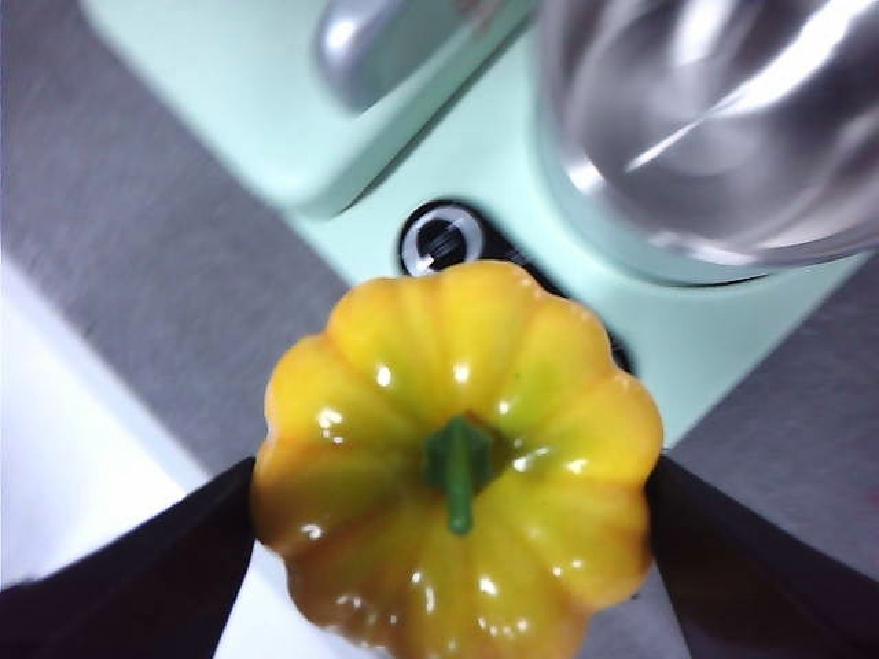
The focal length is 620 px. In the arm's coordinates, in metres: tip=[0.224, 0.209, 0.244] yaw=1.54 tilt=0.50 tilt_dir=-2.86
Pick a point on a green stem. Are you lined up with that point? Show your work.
Green stem: pixel (460, 471)
Spot straight below the gripper: (455, 476)
Error right in the picture: about 0.005 m
Error up in the picture: about 0.004 m
Picture right, in the arm's axes = (cos(yaw), sin(yaw)) = (cos(1.54), sin(1.54)) = (0.031, 1.000)
Picture up, in the arm's axes = (-sin(yaw), cos(yaw)) = (-1.000, 0.031)
Move = error right * picture right + error up * picture up = 0.005 * (0.031, 1.000) + 0.004 * (-1.000, 0.031) = (-0.004, 0.005) m
Target = tip + move = (0.224, 0.209) + (-0.004, 0.005) = (0.220, 0.214) m
Distance to move = sqrt((-0.004)^2 + 0.005^2) = 0.006 m
Lined up (within 0.02 m)? 0.006 < 0.02, so yes
